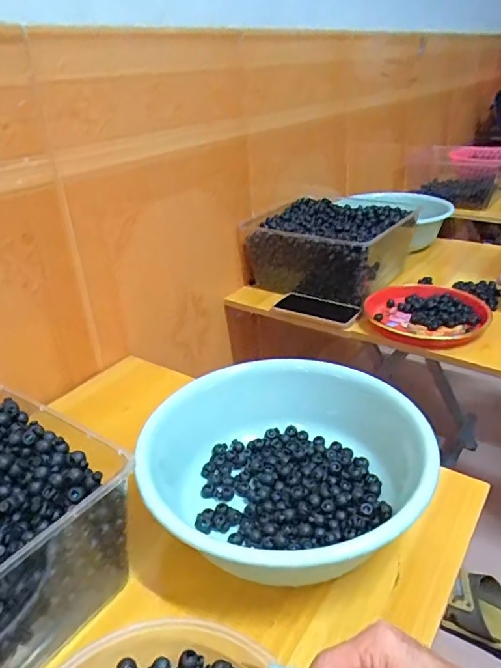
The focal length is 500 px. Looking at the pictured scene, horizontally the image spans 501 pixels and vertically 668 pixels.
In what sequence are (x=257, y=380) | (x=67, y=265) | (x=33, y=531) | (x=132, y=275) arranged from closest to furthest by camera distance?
(x=33, y=531) < (x=257, y=380) < (x=67, y=265) < (x=132, y=275)

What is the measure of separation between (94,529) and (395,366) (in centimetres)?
86.3

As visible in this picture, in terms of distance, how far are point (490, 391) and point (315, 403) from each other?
98.3 centimetres

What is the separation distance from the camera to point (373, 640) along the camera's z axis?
1.016 ft

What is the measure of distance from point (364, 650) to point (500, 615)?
0.762 meters

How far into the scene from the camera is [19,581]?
1.240ft

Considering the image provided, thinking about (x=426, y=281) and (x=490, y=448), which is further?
(x=490, y=448)

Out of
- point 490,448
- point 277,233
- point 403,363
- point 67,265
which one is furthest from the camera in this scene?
point 490,448

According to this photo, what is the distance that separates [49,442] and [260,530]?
0.231 metres

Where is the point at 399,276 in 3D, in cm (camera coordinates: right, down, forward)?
(35.7, -13.8, 121.0)

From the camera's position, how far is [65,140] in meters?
0.696

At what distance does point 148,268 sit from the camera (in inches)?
34.82

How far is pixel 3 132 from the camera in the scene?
0.615m

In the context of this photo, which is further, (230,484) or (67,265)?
(67,265)

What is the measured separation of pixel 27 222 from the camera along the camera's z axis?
66.7cm

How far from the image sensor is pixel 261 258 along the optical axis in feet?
3.383

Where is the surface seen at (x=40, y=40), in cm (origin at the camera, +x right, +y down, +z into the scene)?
(-25.1, -35.0, 60.1)

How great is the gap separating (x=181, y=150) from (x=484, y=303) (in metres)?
0.605

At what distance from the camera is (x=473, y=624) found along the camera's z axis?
87.6 cm

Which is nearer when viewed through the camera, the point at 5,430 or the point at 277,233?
the point at 5,430

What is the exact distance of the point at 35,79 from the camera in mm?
622

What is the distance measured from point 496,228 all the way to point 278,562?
4.882 feet

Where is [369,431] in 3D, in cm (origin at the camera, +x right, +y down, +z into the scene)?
(14.3, 11.8, 60.8)
